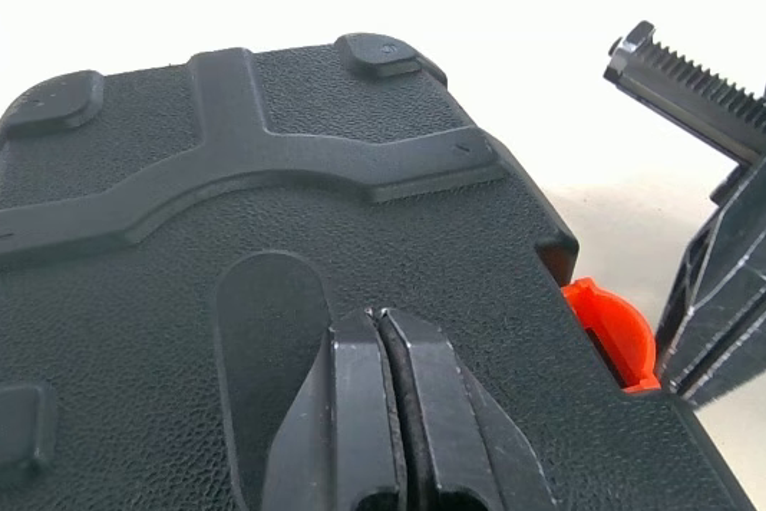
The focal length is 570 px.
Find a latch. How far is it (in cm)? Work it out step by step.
Location: (611, 332)
Edge pixels: (585, 277), (657, 388)
Size in the image = √((657 - 585)² + (388 - 277)²) = 132 px
True size ≈ 2.5 cm
Distance = focal length · true size / size in the image = 570 · 2.5 / 132 = 10.8 cm
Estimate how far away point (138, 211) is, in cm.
12.1
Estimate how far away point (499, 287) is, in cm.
11.1
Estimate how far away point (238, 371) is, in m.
0.102
